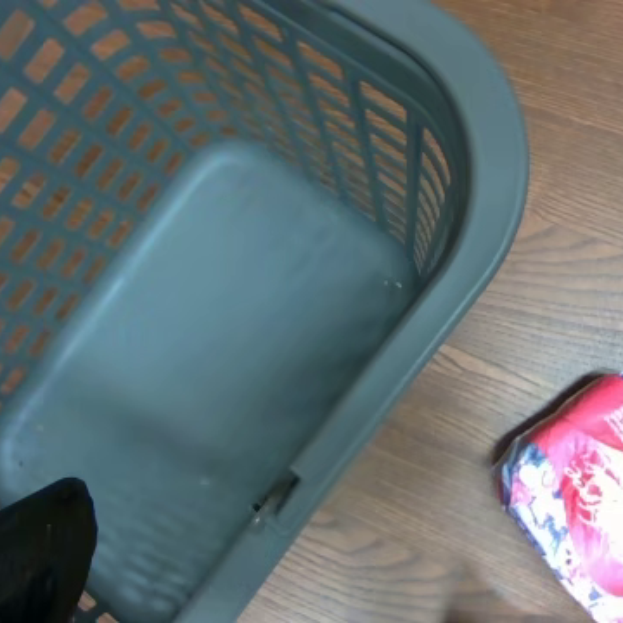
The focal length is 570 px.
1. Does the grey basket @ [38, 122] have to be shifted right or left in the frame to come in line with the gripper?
Right
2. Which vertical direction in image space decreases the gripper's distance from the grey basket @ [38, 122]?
Up
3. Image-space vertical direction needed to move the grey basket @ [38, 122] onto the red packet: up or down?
Down
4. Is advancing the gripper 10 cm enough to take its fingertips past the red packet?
No
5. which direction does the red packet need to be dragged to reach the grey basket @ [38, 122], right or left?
Left
